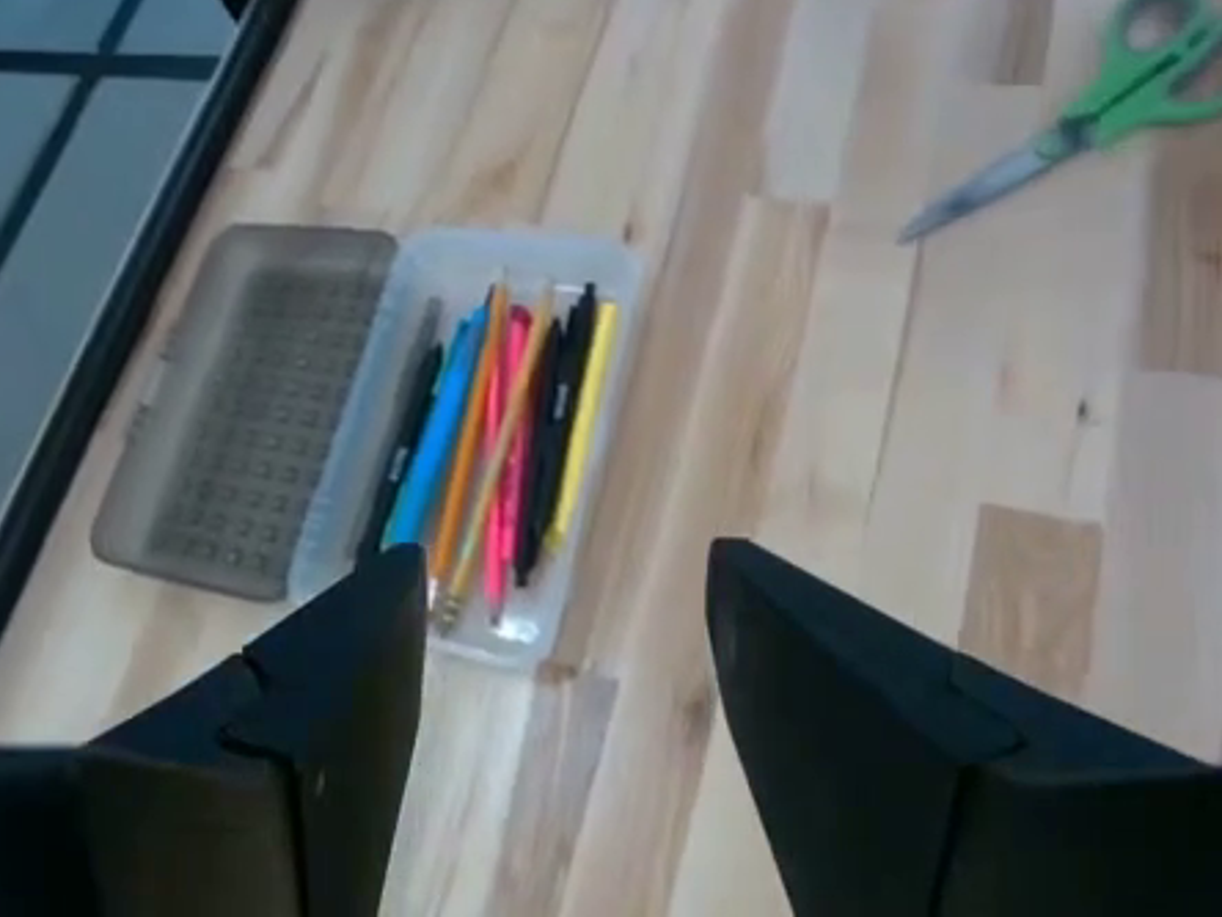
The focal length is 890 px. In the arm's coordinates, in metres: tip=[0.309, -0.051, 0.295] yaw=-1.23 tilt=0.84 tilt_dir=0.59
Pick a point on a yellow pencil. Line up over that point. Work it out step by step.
Yellow pencil: pixel (449, 601)
Spot straight below the gripper: (714, 783)
Error right in the image ≈ -0.118 m
Error up in the image ≈ 0.086 m
Image right, in the arm's axes = (cos(yaw), sin(yaw)) = (cos(-1.23), sin(-1.23)) = (0.334, -0.942)
Image up, in the arm's axes = (-sin(yaw), cos(yaw)) = (0.942, 0.334)
Move = error right × image right + error up × image up = -0.118 × (0.334, -0.942) + 0.086 × (0.942, 0.334) = (0.042, 0.140) m
Goal = tip + move = (0.309, -0.051) + (0.042, 0.140) = (0.351, 0.089) m
Distance to move = √(0.042² + 0.140²) = 0.146 m
Lined up to begin with (within 0.02 m)? 0.146 ≥ 0.02, so no
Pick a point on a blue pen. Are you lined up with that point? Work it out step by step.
Blue pen: pixel (438, 439)
Spot straight below the gripper: (714, 783)
Error right in the image ≈ -0.119 m
Error up in the image ≈ 0.166 m
Image right, in the arm's axes = (cos(yaw), sin(yaw)) = (cos(-1.23), sin(-1.23)) = (0.334, -0.942)
Image up, in the arm's axes = (-sin(yaw), cos(yaw)) = (0.942, 0.334)
Move = error right × image right + error up × image up = -0.119 × (0.334, -0.942) + 0.166 × (0.942, 0.334) = (0.117, 0.168) m
Goal = tip + move = (0.309, -0.051) + (0.117, 0.168) = (0.426, 0.117) m
Distance to move = √(0.117² + 0.168²) = 0.205 m
Lined up (within 0.02 m)? 0.205 ≥ 0.02, so no
